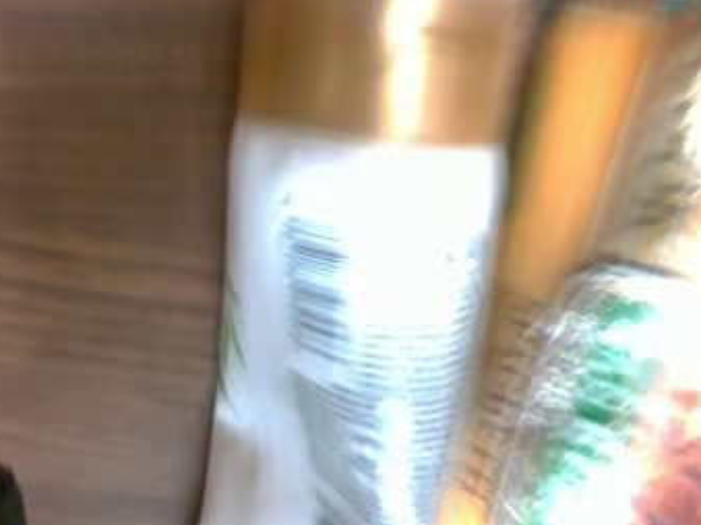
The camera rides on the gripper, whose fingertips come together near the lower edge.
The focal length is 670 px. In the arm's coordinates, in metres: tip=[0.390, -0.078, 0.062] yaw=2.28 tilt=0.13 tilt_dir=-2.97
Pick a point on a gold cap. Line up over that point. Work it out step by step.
Gold cap: at (381, 46)
Going straight down, the gripper lands at: (352, 396)
Error right in the picture ≈ 0.004 m
Error up in the picture ≈ 0.061 m
Picture right, in the arm's axes = (cos(yaw), sin(yaw)) = (cos(2.28), sin(2.28)) = (-0.651, 0.759)
Picture up, in the arm's axes = (-sin(yaw), cos(yaw)) = (-0.759, -0.651)
Move = error right * picture right + error up * picture up = 0.004 * (-0.651, 0.759) + 0.061 * (-0.759, -0.651) = (-0.049, -0.037) m
New position = tip + move = (0.390, -0.078) + (-0.049, -0.037) = (0.341, -0.115) m
Length of the move = sqrt((-0.049)^2 + (-0.037)^2) = 0.061 m
Lined up before moving (within 0.02 m)? 0.061 >= 0.02, so no
